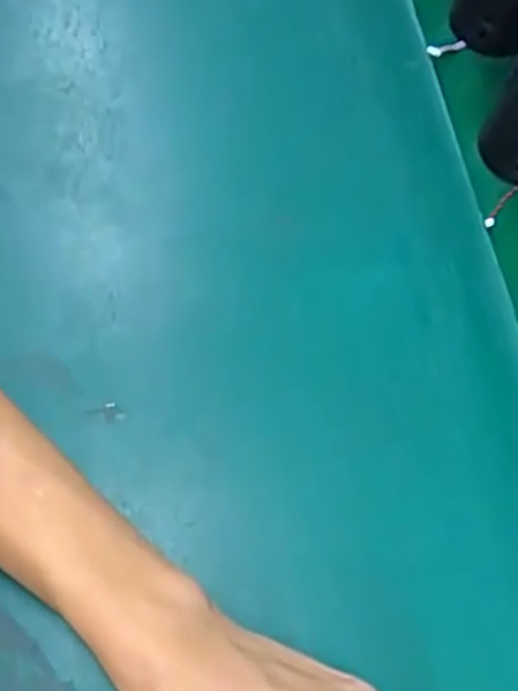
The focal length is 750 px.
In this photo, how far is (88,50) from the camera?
46.6 centimetres

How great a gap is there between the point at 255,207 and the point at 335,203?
0.045m

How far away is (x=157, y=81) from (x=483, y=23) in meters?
0.198

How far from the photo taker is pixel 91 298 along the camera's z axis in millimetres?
397

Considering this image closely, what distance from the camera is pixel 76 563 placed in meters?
0.287

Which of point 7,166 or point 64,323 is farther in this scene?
point 7,166

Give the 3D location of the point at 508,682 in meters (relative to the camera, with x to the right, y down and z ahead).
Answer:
(0.113, 0.156, 0.353)

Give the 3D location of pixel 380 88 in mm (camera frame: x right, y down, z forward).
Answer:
(69, -153, 478)

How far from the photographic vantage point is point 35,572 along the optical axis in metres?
0.289

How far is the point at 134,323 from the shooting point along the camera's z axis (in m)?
0.397

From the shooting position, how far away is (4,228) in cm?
41.0

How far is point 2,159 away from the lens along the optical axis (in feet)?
1.409

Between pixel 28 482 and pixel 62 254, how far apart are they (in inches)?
6.09

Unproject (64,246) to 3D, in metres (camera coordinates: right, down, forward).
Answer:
(-0.109, -0.054, 0.410)

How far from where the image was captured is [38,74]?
455 millimetres

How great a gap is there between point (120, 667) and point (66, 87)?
13.24 inches

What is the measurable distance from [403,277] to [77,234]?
18.0 centimetres

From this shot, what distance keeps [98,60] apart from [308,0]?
0.460 ft

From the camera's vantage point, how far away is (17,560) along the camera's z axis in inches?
11.38
